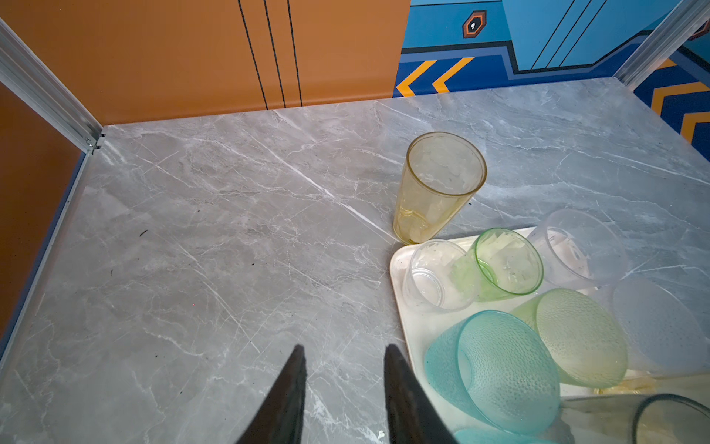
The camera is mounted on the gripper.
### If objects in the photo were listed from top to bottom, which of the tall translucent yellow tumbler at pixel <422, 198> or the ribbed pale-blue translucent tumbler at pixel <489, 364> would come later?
the ribbed pale-blue translucent tumbler

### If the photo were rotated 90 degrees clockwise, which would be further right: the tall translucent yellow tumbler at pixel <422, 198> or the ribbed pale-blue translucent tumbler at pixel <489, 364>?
the tall translucent yellow tumbler

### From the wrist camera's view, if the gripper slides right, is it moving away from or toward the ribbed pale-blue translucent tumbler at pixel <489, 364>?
toward

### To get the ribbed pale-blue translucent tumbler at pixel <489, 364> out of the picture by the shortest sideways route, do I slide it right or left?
right

